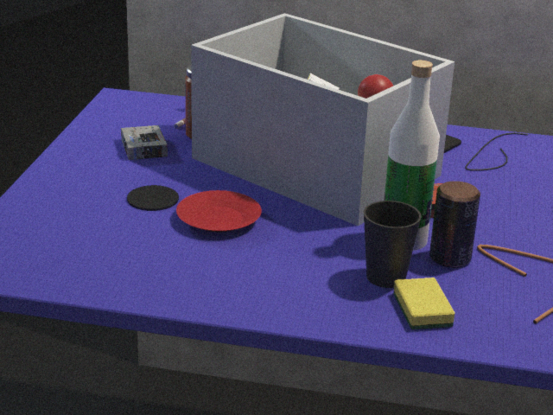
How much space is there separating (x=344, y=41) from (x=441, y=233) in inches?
19.61

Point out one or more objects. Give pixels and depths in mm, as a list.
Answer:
- coaster [152, 198]: 1796 mm

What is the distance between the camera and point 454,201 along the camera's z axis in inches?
62.11

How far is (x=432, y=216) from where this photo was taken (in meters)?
1.775

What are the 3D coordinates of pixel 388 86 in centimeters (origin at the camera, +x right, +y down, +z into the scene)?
(19.1, -20.6, 179.5)

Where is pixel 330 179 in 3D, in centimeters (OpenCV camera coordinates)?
(9.0, -4.7, 174.7)

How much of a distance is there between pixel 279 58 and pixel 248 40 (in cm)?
11.2

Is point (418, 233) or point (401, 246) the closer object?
point (401, 246)

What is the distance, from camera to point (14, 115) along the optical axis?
4291 millimetres

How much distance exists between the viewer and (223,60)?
1812mm

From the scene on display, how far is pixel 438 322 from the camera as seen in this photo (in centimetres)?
148.0

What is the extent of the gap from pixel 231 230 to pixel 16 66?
3.340 meters

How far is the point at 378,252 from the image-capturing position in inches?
60.79

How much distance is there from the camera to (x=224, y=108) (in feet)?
6.072

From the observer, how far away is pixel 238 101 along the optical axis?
5.981ft

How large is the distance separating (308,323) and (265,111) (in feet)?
1.480

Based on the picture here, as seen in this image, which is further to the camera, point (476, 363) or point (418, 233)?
point (418, 233)

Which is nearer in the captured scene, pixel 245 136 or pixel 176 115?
pixel 245 136
